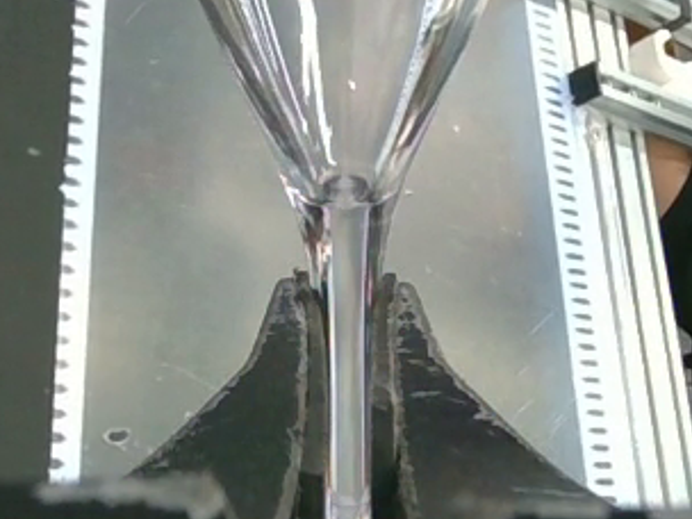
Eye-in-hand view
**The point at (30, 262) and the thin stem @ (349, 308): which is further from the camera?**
the point at (30, 262)

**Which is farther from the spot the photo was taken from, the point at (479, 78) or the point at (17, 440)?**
the point at (479, 78)

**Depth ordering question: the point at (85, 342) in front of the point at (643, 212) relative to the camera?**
yes

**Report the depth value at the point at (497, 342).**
623 mm

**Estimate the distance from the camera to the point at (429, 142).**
633 mm

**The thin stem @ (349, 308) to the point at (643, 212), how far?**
683 mm

